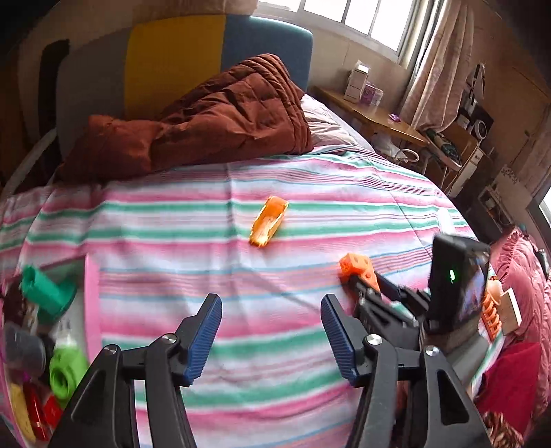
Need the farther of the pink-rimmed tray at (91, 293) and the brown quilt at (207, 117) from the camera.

brown quilt

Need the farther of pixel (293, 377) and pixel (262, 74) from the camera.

pixel (262, 74)

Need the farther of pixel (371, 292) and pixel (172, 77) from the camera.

pixel (172, 77)

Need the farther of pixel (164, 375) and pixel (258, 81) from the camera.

pixel (258, 81)

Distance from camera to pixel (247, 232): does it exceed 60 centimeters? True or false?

False.

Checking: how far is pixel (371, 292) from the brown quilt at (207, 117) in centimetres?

34.2

